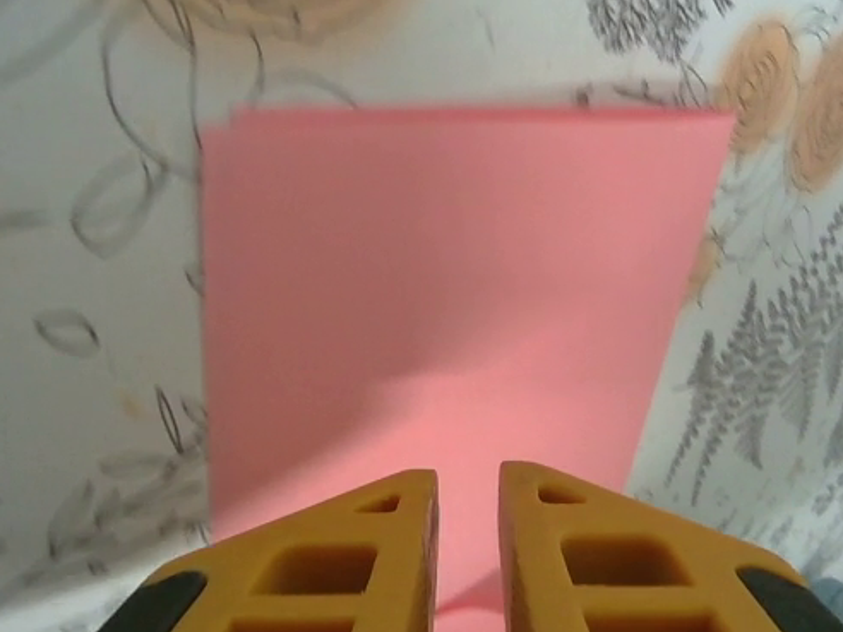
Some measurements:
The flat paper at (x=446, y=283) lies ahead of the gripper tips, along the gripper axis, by 2.0cm.
